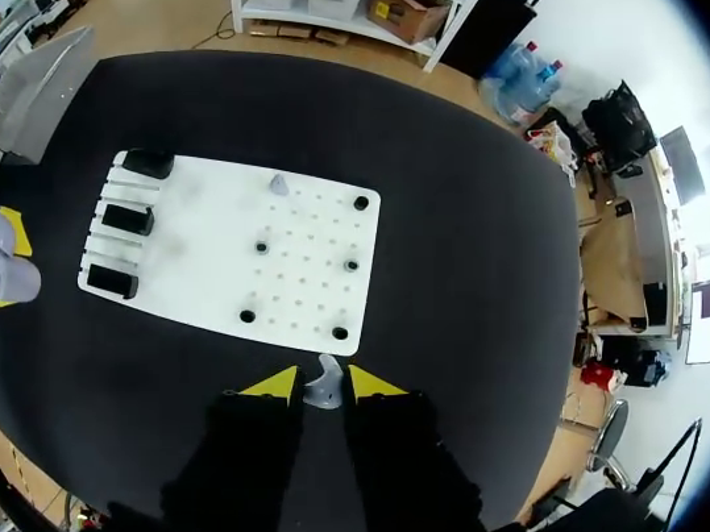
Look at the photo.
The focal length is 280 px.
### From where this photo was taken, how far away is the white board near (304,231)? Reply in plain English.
It's roughly 246 millimetres from the lens.

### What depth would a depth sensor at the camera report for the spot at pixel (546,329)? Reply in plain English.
It's about 314 millimetres away.

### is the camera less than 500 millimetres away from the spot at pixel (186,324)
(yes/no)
yes

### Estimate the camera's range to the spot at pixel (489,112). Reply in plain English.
Estimated at 1389 millimetres.

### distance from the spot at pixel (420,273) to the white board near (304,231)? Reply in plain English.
Around 121 millimetres.

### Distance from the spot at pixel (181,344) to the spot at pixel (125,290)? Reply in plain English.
They're about 72 millimetres apart.

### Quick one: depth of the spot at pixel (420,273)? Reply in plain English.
The spot at pixel (420,273) sits about 275 millimetres away.

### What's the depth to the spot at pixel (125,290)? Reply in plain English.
It's 168 millimetres away.

